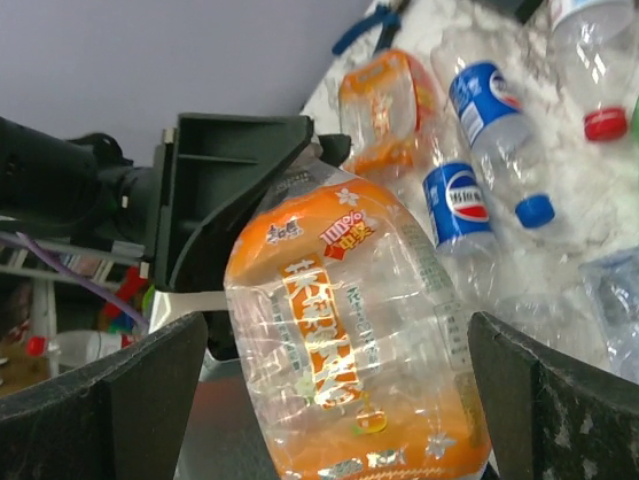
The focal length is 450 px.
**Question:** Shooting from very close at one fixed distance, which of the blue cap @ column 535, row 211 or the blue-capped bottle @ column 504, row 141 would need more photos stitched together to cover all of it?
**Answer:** the blue-capped bottle

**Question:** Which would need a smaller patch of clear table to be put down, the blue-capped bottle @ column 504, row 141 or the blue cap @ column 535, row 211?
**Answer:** the blue cap

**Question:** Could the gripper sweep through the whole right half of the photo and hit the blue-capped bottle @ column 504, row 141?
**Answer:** yes

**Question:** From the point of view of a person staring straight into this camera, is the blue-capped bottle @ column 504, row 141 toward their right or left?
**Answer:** left

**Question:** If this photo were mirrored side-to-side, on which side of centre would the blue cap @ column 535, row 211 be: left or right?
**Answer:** left

